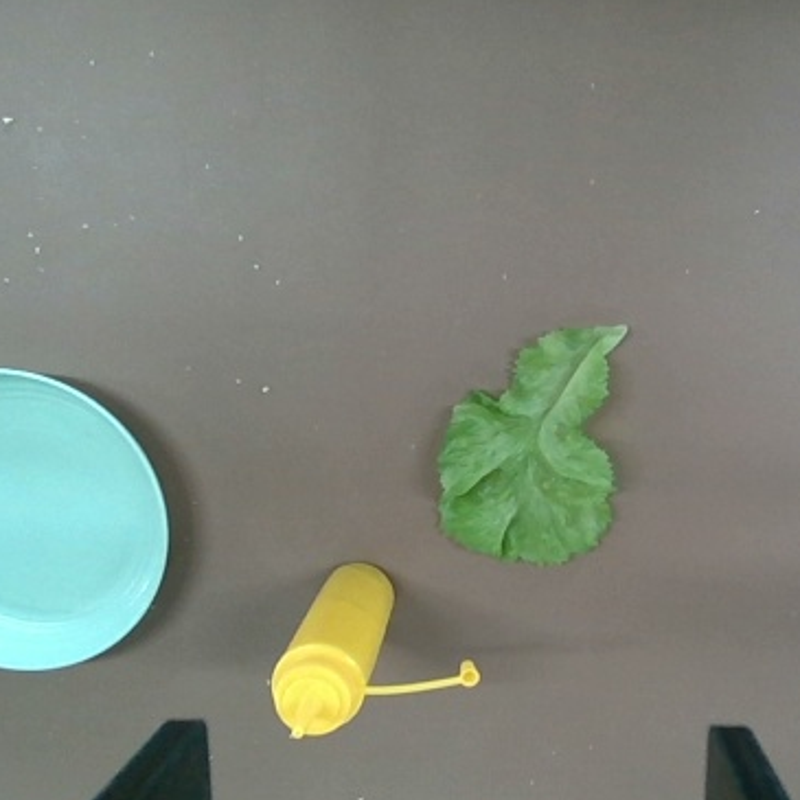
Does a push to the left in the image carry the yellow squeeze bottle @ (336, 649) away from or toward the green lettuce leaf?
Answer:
Away from.
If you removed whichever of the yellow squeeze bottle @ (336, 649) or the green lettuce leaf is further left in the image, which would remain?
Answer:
The green lettuce leaf.
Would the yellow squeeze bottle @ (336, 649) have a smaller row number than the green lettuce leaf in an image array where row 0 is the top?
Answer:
No.
